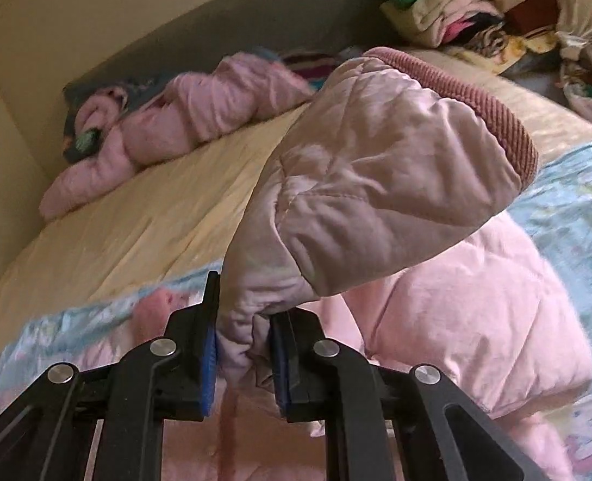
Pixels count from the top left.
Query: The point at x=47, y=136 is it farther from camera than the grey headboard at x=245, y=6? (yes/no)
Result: yes
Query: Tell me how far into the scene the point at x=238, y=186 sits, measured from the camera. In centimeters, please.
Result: 78.5 centimeters.
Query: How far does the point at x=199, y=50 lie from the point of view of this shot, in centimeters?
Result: Roughly 159.0 centimeters from the viewpoint.
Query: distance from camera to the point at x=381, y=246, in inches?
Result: I'd estimate 3.3 inches.
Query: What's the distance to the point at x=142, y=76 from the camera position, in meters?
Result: The point at x=142, y=76 sits about 1.564 meters away.
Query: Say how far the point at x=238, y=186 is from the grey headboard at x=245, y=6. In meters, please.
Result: About 1.348 meters.
